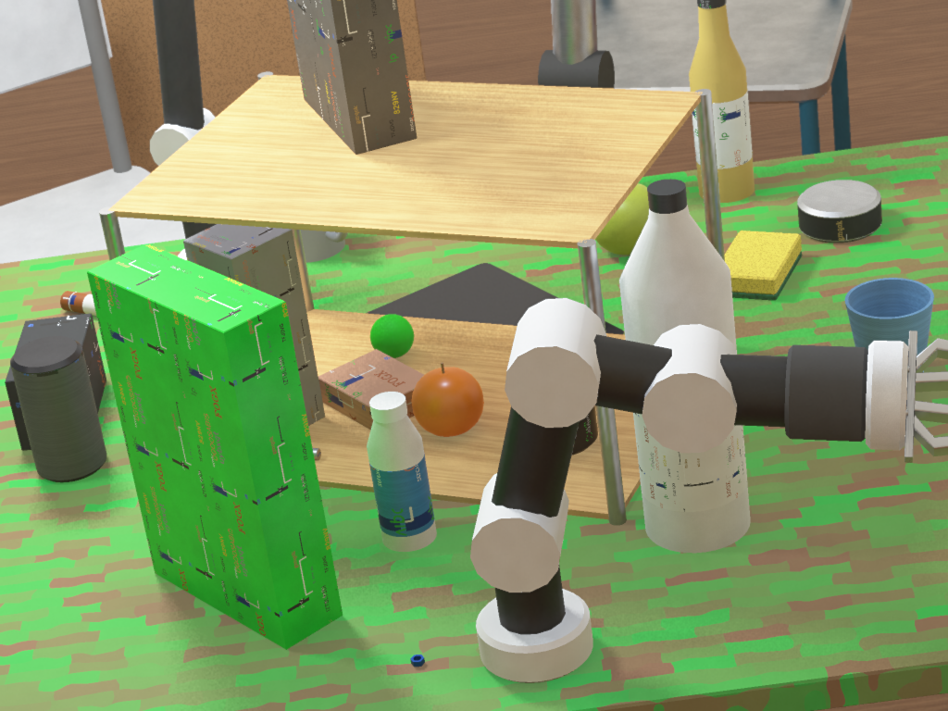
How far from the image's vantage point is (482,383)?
7.273ft

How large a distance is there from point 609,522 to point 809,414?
35.0cm

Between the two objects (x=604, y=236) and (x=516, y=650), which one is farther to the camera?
(x=604, y=236)

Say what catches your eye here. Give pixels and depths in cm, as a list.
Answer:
- bottle (653, 305): 182.9 cm

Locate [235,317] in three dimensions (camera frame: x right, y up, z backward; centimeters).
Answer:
(-17.9, 2.9, -176.5)

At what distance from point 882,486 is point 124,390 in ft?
2.10

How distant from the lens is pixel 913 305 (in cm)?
214.0

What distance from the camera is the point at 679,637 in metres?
1.83

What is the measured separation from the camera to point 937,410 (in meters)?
1.68

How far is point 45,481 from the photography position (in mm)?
2168

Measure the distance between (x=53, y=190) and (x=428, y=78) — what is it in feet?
5.23

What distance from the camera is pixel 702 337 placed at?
172.1 cm

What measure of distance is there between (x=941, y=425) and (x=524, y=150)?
1.436 feet

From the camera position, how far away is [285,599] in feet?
6.12

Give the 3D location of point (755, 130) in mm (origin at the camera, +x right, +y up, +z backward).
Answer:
(541, 433, -4514)

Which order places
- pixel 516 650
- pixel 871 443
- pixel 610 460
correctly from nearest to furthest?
pixel 871 443, pixel 516 650, pixel 610 460

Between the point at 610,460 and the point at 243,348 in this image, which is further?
the point at 610,460

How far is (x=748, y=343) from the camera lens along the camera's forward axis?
2.23m
